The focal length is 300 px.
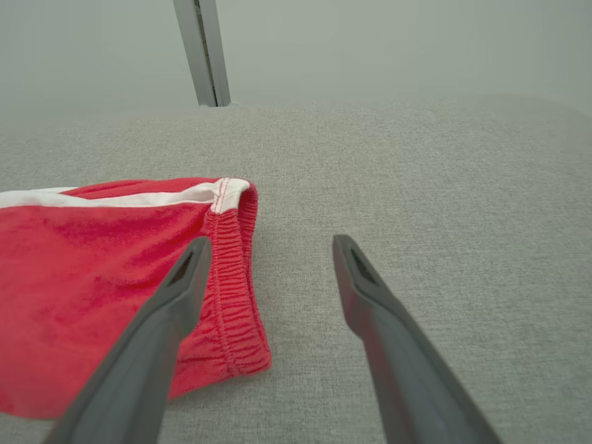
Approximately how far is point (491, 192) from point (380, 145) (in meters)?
0.101

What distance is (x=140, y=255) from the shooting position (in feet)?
0.548

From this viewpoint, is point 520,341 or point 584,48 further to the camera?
point 584,48

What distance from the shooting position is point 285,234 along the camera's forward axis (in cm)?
22.2

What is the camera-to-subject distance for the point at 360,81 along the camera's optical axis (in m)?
0.661

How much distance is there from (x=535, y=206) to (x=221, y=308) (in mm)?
249

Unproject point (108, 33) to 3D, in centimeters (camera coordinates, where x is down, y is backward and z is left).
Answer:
(-38.1, -56.0, 37.5)

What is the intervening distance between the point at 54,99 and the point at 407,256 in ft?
2.744

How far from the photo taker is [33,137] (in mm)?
340

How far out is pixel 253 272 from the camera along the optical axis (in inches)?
7.84

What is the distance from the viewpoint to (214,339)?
13.5 centimetres

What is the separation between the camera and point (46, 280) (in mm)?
164

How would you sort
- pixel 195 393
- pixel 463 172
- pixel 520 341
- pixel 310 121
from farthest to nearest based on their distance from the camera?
pixel 310 121
pixel 463 172
pixel 520 341
pixel 195 393

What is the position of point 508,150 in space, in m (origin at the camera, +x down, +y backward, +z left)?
(-0.067, -0.304, -0.198)

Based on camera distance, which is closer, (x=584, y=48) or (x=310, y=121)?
(x=310, y=121)

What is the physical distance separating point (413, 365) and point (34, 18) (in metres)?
0.837

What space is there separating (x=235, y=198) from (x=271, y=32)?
0.549m

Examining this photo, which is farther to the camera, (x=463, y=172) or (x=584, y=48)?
(x=584, y=48)

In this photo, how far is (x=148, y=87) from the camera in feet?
2.105

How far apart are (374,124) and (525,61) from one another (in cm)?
53.1

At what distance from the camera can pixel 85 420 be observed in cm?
4.8

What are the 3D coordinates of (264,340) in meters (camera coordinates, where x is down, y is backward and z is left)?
(0.056, -0.142, 0.015)

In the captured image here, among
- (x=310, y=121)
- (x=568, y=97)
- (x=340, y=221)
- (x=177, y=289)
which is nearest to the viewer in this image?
(x=177, y=289)
